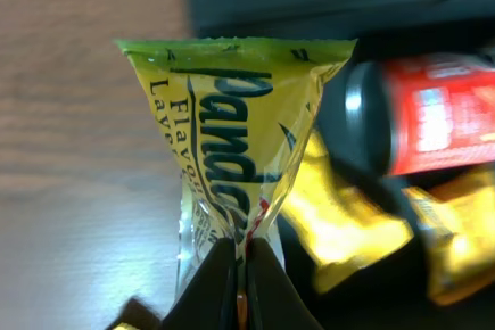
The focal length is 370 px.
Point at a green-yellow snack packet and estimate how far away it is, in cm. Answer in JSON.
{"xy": [232, 89], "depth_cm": 7.9}
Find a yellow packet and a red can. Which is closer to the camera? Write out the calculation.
Yellow packet: at (460, 209), depth ~ 21.7 cm
Red can: at (447, 109), depth ~ 17.0 cm
Depths: 17.0 < 21.7
Answer: red can
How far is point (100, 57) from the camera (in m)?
0.244
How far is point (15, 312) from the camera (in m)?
0.247
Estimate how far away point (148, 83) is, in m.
0.082
